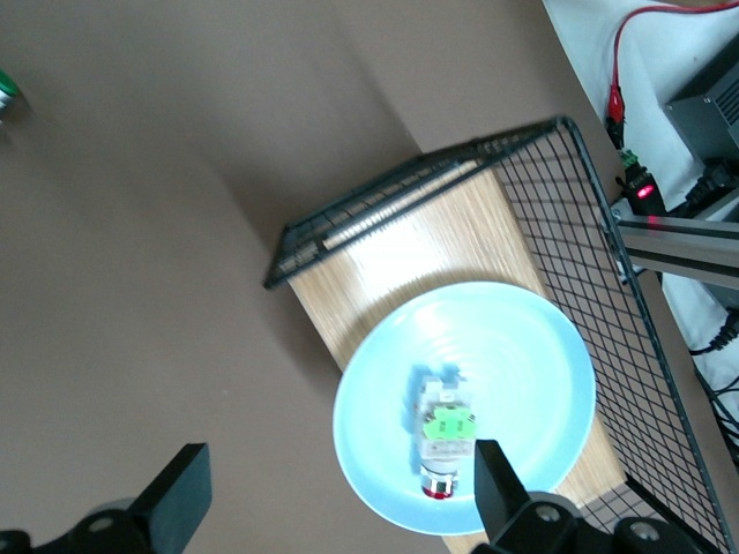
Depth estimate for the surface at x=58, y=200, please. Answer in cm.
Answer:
39.8 cm.
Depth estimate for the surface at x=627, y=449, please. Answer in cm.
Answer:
34.7 cm.
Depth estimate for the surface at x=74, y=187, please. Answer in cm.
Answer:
39.8 cm.
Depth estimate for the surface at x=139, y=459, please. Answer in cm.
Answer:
46.1 cm.
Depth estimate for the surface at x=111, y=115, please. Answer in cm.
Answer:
39.1 cm.
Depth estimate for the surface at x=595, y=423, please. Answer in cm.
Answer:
34.5 cm.
